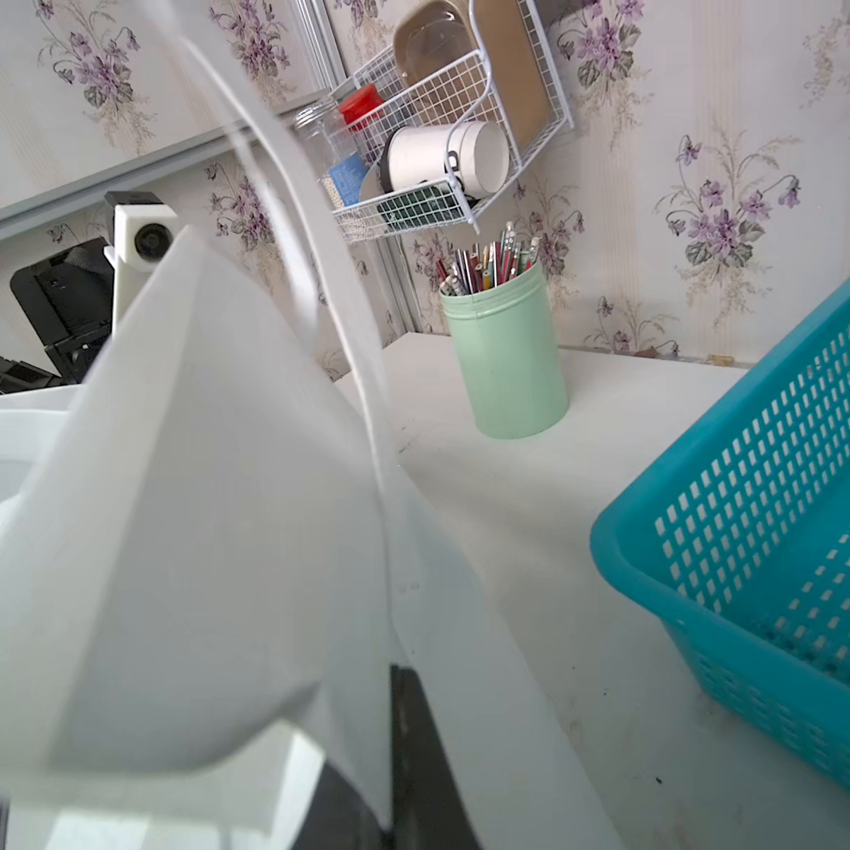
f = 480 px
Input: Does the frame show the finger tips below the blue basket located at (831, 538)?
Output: Yes.
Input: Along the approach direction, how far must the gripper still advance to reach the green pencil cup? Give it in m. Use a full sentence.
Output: Looking down the gripper's axis, the fingertips are behind the green pencil cup by 0.382 metres.
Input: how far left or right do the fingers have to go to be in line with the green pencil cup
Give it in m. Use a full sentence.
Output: In the left-right direction, the green pencil cup is displaced from the claw by 0.115 metres to the right.
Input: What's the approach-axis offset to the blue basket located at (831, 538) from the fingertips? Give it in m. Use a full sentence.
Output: The remaining forward travel before the fingers are even with the blue basket is 0.178 metres.
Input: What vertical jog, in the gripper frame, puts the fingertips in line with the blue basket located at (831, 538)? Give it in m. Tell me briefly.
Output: Move the gripper 0.107 metres down.
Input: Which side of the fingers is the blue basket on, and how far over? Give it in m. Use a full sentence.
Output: Relative to the jaws, the side-to-side position of the blue basket is 0.285 metres to the right.
